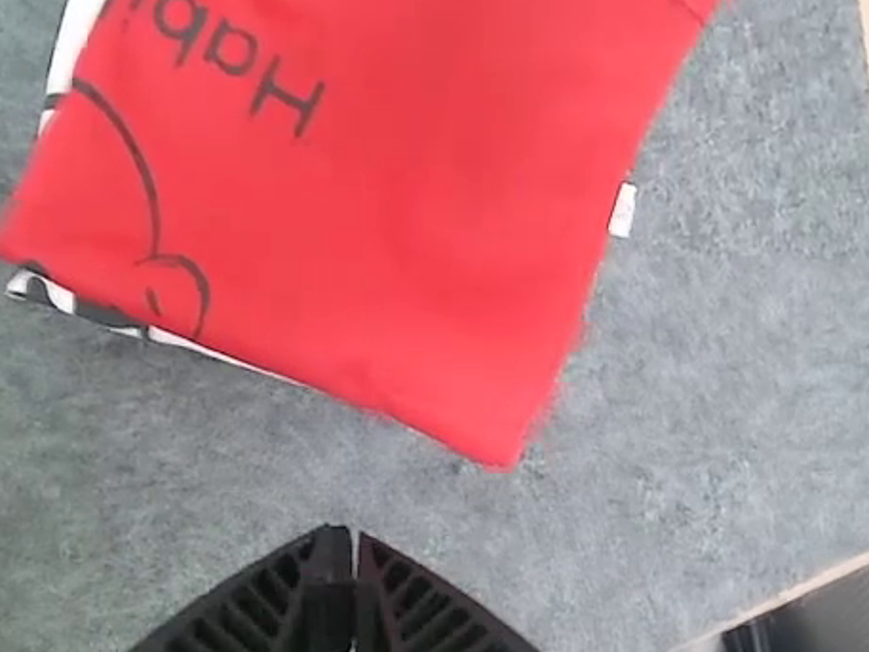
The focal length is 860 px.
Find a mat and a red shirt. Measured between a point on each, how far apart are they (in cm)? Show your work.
Mat: pixel (12, 489), depth ≈ 26.3 cm
Red shirt: pixel (375, 168), depth ≈ 23.3 cm
Gap in the image plane ≈ 14.2 cm
Depth gap = 26.3 - 23.3 = 3.0 cm
Distance = sqrt(gap in the image plane^2 + depth gap^2) = sqrt(14.2^2 + 3.0^2) = 14.5 cm
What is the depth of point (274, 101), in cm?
23.3
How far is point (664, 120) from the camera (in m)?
0.325
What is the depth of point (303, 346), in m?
0.225
